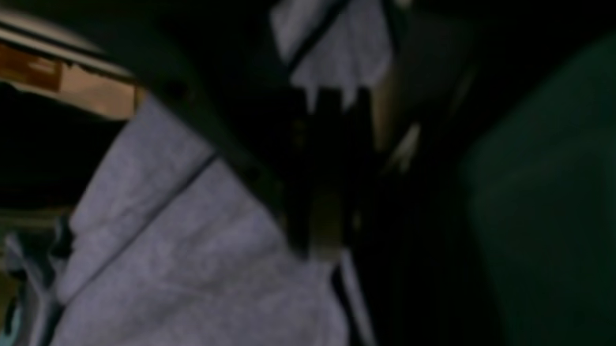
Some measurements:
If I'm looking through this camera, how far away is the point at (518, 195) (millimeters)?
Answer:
94 millimeters, roughly.
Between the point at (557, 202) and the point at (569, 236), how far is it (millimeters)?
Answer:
I get 8 millimeters.
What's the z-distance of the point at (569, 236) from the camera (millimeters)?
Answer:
I'd estimate 85 millimeters.
